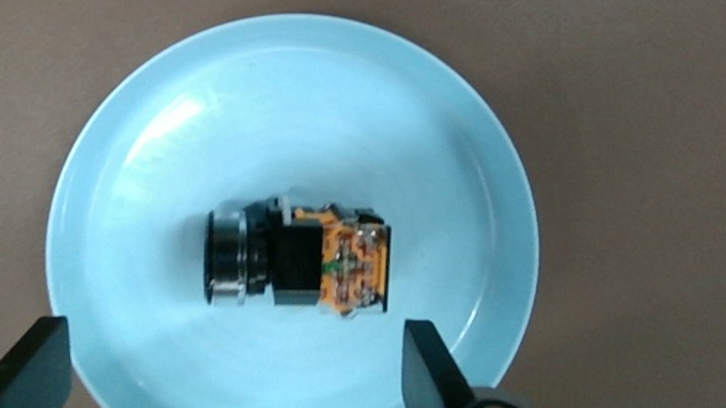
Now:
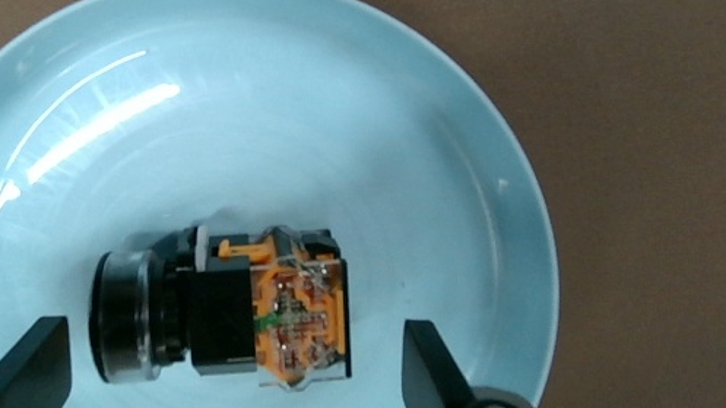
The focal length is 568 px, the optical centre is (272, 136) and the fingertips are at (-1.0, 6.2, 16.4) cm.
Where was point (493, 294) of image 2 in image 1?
[488, 268]
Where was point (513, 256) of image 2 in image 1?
[506, 241]
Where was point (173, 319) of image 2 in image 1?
[264, 259]
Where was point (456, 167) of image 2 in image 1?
[469, 169]
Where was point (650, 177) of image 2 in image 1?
[611, 190]
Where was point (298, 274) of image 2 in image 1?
[356, 233]
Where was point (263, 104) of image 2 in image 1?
[327, 111]
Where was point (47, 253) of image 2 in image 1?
[159, 209]
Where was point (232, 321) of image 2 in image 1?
[307, 263]
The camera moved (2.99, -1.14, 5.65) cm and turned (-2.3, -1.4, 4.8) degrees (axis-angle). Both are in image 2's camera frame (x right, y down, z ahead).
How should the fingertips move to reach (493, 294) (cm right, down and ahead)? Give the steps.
Same point in image 1: (488, 268)
Lens distortion: small
Without the rotation = (488, 268) rotated by (2.3, 1.4, -4.8) degrees = (512, 226)
Disparity in y = 226 − 294 = -68 px
Pixels from centre = 226 − 136 = 90 px
Depth = (focal length × move down − pixels from centre × move ahead) / disparity = (568 × (-1.14) − 90 × 5.65) / (-68) = (-647.52 − 508.5) / (-68) = -1156.02 / (-68) = 17.0 cm
Right of the camera = (x − centre x) × depth / focal length = (493 − 272) × 17.0 / 568 = 6.6 cm
Down from the camera = (y − centre y) × depth / focal length = (294 − 136) × 17.0 / 568 = 4.7 cm
Offset = (right, down, depth) − fingertips = (6.6, 4.7, 17.0) − (-1.0, 6.2, 16.4) = (7.6, -1.5, 0.6) cm
Between the fingers? no
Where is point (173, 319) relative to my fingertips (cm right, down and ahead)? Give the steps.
Same point in image 1: (264, 259)
Lens distortion: small
Without the rotation = (264, 259) rotated by (2.3, 1.4, -4.8) degrees = (287, 235)
Disparity in x = 287 − 173 = 114 px
Pixels from centre = 287 − 272 = 15 px
Depth = (focal length × move right − pixels from centre × move ahead) / disparity = (568 × 2.99 − 15 × 5.65) / 114 = (1698.32 − 84.75) / 114 = 1613.57 / 114 = 14.2 cm
Right of the camera = (x − centre x) × depth / focal length = (173 − 272) × 14.2 / 568 = -2.5 cm
Down from the camera = (y − centre y) × depth / focal length = (319 − 136) × 14.2 / 568 = 4.6 cm
Offset = (right, down, depth) − fingertips = (-2.5, 4.6, 14.2) − (-1.0, 6.2, 16.4) = (-1.5, -1.6, -2.2) cm
Between the fingers? no
